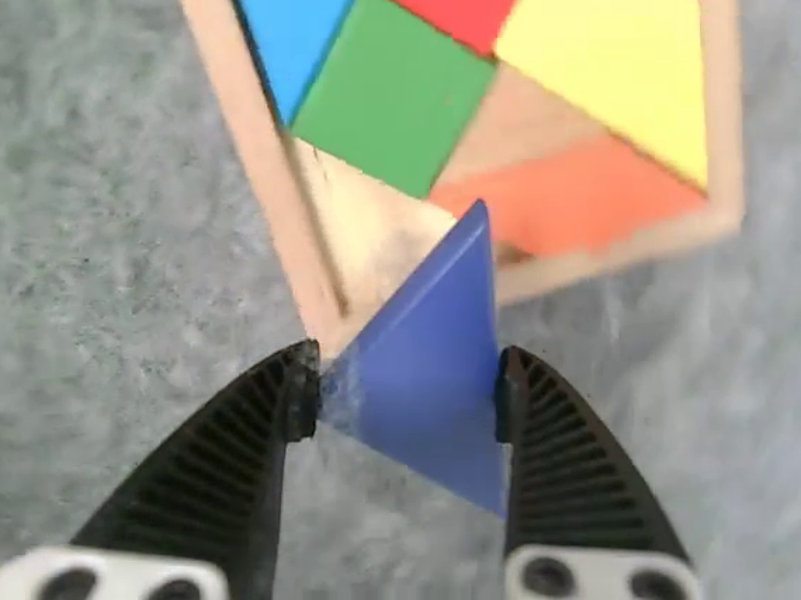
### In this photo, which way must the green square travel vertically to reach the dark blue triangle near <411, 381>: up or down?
down

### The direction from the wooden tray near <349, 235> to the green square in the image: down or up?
up

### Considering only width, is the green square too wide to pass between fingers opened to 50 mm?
no

